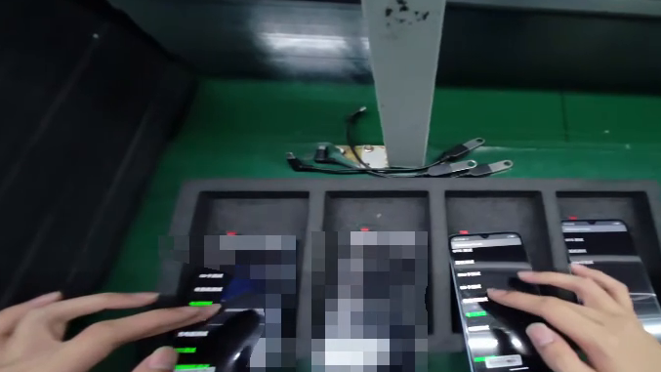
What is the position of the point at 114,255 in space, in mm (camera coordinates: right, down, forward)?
(-197, 93, 353)

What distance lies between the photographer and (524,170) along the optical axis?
0.322 meters

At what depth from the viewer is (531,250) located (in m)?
0.257

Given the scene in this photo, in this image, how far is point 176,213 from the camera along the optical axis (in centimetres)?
34.4

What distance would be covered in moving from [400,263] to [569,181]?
214 mm

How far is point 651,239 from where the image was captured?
0.230 meters

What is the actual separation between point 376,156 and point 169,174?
211 mm

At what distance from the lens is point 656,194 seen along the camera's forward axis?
24.2 cm

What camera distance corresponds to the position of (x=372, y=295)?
0.266 m

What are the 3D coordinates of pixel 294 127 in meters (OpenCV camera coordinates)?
(-0.038, -0.092, 0.445)

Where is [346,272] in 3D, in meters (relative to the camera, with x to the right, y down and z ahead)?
(0.011, 0.103, 0.272)

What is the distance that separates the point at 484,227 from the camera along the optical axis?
0.286 meters

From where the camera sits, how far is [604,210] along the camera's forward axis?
264 millimetres

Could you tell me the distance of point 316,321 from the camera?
0.263m

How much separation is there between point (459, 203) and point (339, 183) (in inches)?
4.99
